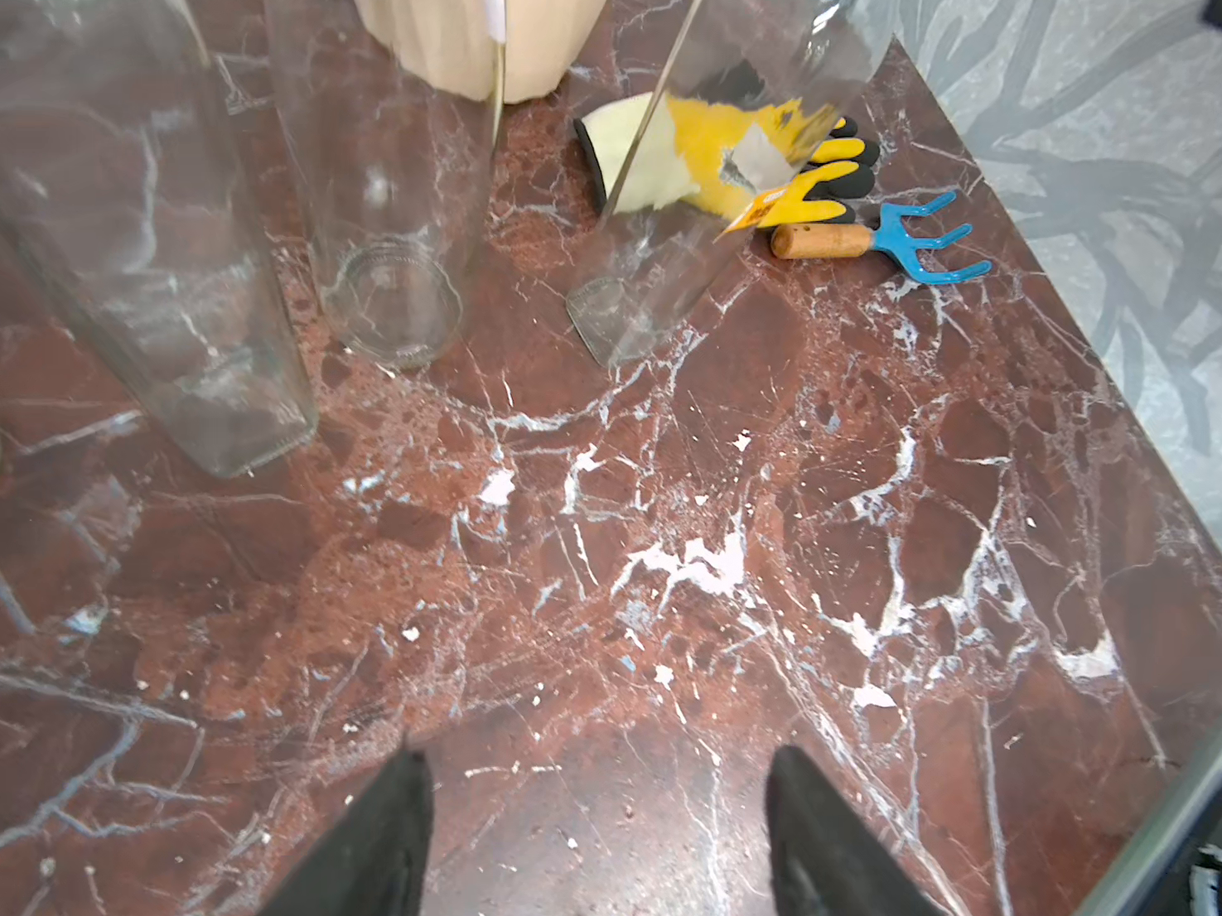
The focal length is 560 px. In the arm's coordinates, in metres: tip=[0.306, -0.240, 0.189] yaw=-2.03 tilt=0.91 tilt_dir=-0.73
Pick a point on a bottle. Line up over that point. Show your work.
Bottle: pixel (44, 79)
Where the gripper would land: (468, 734)
Gap right in the picture ≈ -0.106 m
Gap up in the picture ≈ 0.107 m
Picture right, in the arm's axes = (cos(yaw), sin(yaw)) = (cos(-2.03), sin(-2.03)) = (-0.443, -0.896)
Picture up, in the arm's axes = (-sin(yaw), cos(yaw)) = (0.896, -0.443)
Move = gap right × picture right + gap up × picture up = -0.106 × (-0.443, -0.896) + 0.107 × (0.896, -0.443) = (0.143, 0.048) m
Goal = tip + move = (0.306, -0.240) + (0.143, 0.048) = (0.449, -0.192) m
Distance to move = √(0.143² + 0.048²) = 0.151 m
Already lined up (within 0.02 m)? 0.151 ≥ 0.02, so no
